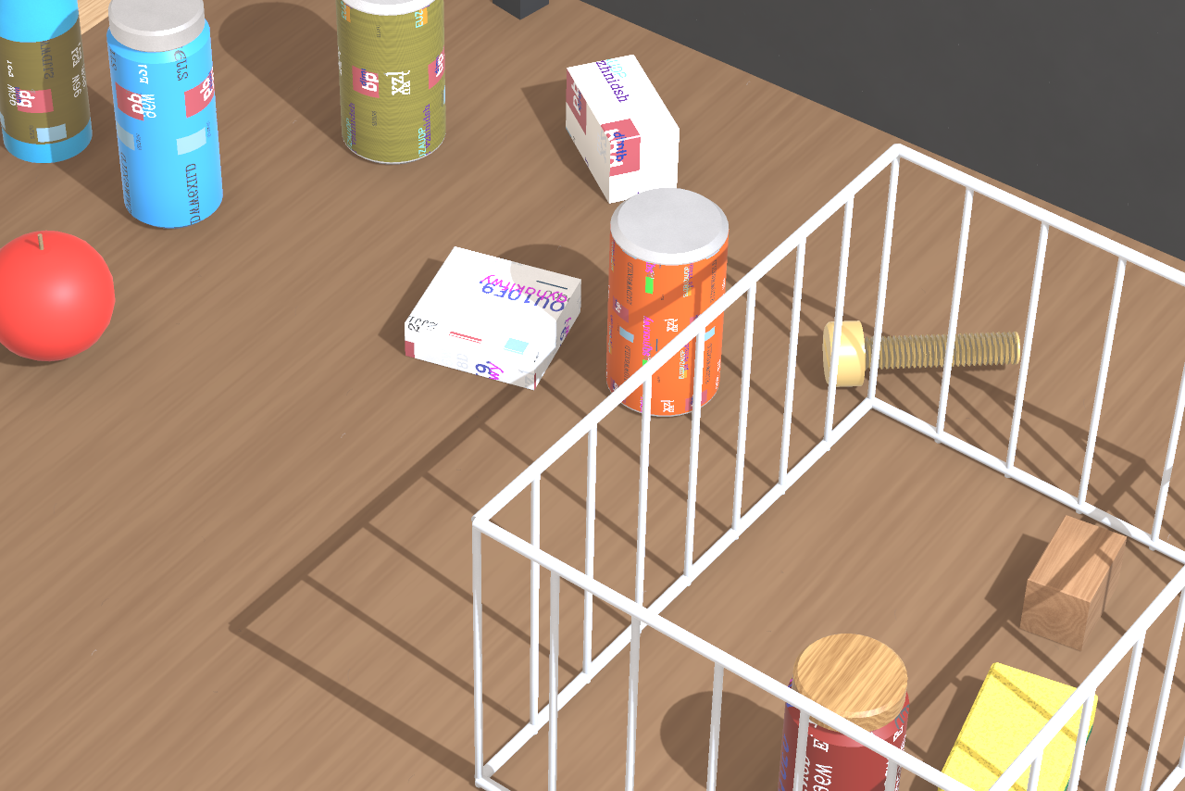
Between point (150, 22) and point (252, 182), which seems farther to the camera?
point (252, 182)

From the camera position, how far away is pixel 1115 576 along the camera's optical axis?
1685 millimetres

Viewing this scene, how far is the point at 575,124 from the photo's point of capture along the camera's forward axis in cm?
197.2

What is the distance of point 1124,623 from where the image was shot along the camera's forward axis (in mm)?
1682

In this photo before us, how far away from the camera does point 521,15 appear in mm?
2081

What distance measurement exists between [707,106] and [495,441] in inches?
13.48

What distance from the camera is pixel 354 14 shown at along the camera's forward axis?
189.1 centimetres

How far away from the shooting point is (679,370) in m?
1.769

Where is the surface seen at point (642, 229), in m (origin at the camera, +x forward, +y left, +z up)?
(1.730, -0.027, 0.092)

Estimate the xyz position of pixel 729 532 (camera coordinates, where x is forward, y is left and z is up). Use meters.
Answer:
(1.718, -0.076, -0.075)

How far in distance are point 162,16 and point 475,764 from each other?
0.513 m

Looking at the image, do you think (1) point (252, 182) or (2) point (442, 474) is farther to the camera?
(1) point (252, 182)

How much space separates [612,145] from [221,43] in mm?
306

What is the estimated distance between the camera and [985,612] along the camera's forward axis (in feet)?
5.533

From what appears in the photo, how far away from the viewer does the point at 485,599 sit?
5.535 feet

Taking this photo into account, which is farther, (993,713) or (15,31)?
(15,31)

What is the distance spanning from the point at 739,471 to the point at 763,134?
1.215ft
